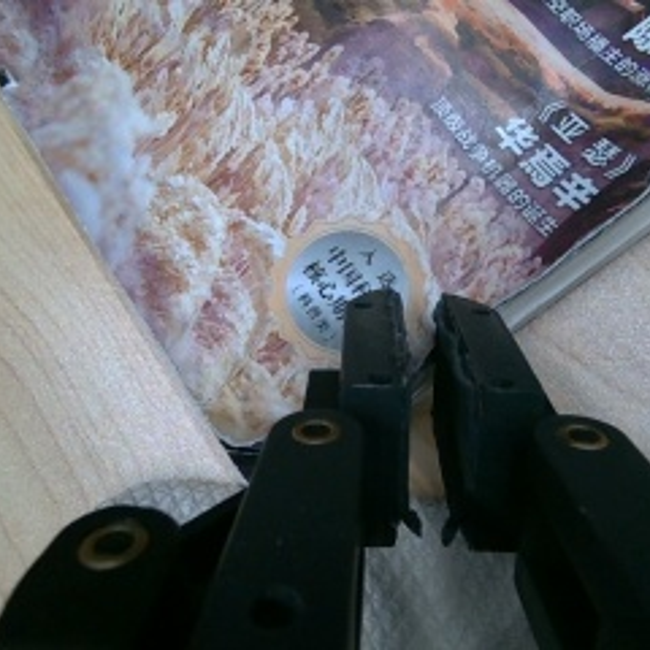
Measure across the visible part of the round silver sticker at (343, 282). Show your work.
True span ≈ 2.4 cm
Edge pixels: (294, 317), (389, 250)
Span in pixels = √((389 − 294)² + (317 − 250)²) = 116 px
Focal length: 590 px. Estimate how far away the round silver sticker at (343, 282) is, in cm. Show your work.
Distance = focal length × true span ÷ span in pixels = 590 × 2.4 ÷ 116 = 12.2 cm
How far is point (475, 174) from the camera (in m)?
0.118
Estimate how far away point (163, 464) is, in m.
0.119
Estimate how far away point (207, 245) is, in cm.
12.4
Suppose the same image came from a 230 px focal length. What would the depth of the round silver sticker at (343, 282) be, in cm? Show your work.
Distance = focal length × true span ÷ span in pixels = 230 × 2.4 ÷ 116 = 4.8 cm
